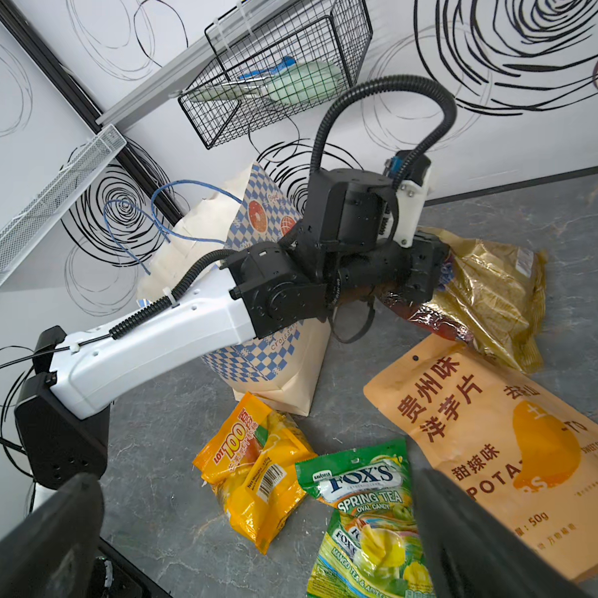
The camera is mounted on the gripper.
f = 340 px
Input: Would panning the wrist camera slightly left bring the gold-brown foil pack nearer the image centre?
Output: no
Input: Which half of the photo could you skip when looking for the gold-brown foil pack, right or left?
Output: left
